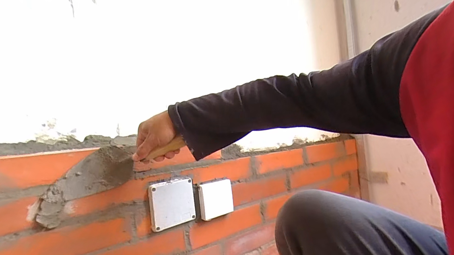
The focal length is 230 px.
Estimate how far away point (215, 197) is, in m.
0.586
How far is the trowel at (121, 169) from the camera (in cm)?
45.5
